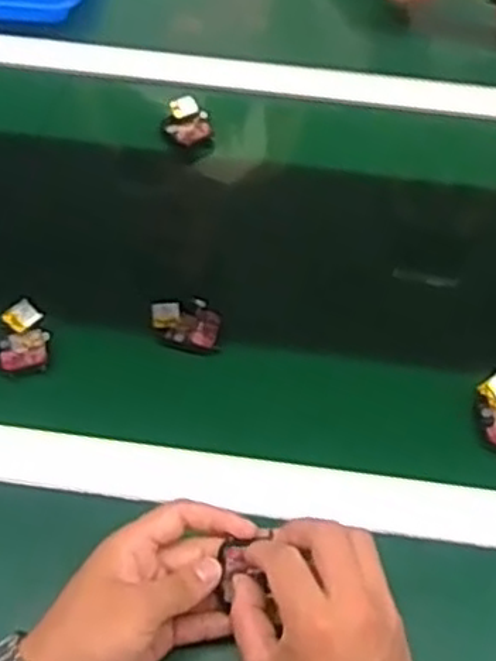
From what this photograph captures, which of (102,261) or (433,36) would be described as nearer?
(433,36)

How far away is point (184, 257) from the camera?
1887mm

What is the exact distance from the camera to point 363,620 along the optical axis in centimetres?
40.5

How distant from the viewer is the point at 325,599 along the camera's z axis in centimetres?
40.7

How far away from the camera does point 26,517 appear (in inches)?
21.44

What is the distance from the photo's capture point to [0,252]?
6.056 ft

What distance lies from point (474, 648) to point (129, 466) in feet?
0.806

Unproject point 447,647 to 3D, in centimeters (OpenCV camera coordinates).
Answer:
(11.6, 18.5, 49.0)

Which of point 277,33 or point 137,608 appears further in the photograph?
point 277,33

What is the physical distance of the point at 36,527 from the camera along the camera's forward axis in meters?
0.541

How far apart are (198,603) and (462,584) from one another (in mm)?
160

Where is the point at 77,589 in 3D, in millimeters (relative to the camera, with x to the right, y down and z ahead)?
(-88, 134, 444)

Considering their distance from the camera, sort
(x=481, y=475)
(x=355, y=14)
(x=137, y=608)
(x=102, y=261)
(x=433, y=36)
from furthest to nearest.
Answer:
(x=102, y=261)
(x=355, y=14)
(x=433, y=36)
(x=481, y=475)
(x=137, y=608)

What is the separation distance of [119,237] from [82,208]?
11.7cm

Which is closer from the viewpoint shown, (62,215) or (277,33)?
(277,33)

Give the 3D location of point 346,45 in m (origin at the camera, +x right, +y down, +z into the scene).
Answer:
(0.116, -0.330, 1.036)

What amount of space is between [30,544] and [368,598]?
22.7 cm

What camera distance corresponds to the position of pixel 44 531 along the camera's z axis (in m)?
0.538

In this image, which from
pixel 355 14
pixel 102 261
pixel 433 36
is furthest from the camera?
pixel 102 261

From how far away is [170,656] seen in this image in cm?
49.0

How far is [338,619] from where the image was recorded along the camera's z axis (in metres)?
0.401

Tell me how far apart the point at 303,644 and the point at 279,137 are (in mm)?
1273

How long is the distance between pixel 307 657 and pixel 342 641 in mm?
18
